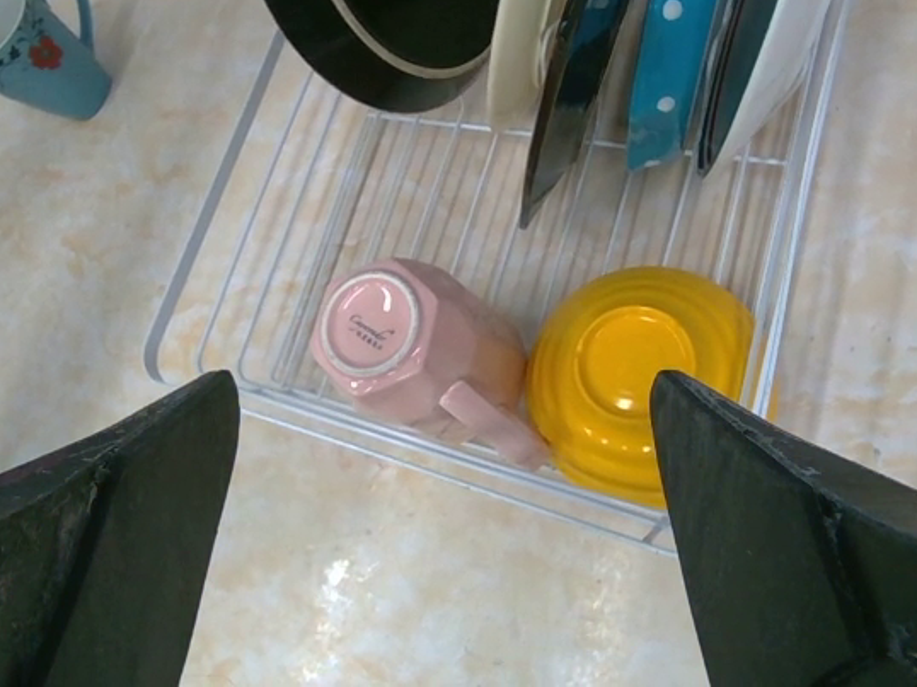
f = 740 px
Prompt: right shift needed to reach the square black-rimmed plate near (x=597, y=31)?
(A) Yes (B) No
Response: (A) Yes

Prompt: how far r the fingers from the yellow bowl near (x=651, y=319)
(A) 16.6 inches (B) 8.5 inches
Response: (B) 8.5 inches

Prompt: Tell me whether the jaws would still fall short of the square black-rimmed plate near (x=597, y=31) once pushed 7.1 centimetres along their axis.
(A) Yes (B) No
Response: (A) Yes

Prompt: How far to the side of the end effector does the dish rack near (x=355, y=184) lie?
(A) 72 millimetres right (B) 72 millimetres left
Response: (B) 72 millimetres left

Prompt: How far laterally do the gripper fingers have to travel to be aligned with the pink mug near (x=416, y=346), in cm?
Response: 1.6 centimetres left

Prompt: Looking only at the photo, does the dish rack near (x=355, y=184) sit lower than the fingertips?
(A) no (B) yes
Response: (A) no

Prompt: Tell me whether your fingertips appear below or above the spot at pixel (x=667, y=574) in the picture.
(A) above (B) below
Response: (A) above

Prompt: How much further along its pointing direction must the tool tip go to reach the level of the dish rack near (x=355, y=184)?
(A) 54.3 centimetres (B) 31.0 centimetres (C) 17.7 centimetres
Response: (B) 31.0 centimetres

